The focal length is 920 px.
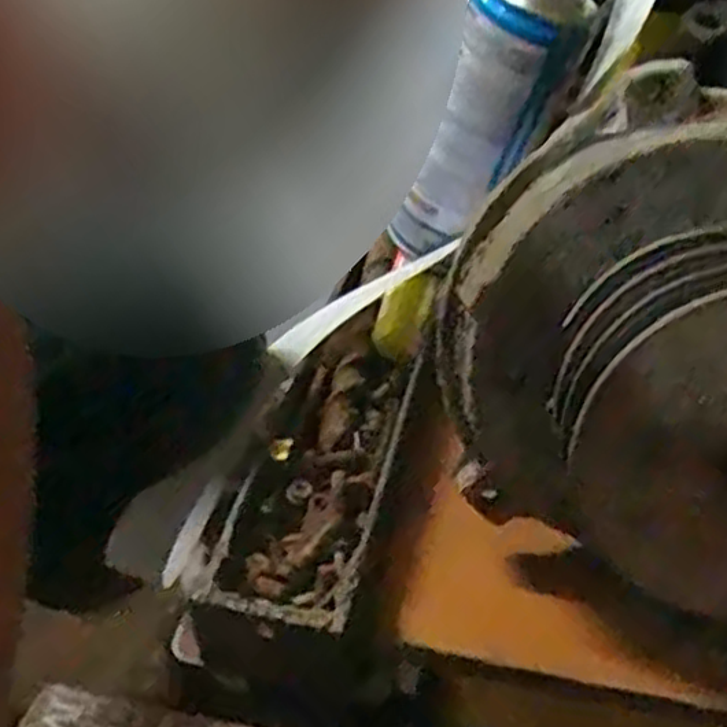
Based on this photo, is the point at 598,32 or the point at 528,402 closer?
the point at 528,402

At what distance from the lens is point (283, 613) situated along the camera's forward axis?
1.179 ft

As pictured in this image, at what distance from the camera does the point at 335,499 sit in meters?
0.420

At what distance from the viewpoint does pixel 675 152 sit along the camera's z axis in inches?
12.45

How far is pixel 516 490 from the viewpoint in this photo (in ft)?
1.279

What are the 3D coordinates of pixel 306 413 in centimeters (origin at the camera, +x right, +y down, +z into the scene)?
(-3.0, 2.7, 48.9)

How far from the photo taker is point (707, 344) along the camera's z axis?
0.271 meters

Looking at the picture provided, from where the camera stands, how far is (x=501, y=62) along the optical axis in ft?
1.486

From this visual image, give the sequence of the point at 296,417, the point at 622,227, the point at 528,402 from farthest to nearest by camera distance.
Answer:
the point at 296,417
the point at 528,402
the point at 622,227

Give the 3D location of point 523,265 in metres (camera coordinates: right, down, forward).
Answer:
(0.057, -0.035, 0.327)

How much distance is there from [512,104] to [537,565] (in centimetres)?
23.2

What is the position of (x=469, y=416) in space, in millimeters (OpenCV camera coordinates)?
(44, 22, 378)

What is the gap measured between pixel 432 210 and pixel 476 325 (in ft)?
0.610

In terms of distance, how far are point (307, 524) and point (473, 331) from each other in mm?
128

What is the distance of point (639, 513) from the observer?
335 mm

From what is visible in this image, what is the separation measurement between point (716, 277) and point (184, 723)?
0.250m

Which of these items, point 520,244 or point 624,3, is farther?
point 624,3

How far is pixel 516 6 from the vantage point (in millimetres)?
446

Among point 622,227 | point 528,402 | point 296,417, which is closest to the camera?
point 622,227

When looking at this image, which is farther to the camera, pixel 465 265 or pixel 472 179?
pixel 472 179

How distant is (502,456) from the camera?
383 millimetres

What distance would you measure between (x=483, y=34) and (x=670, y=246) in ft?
0.647

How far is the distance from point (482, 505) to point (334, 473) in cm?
6.9
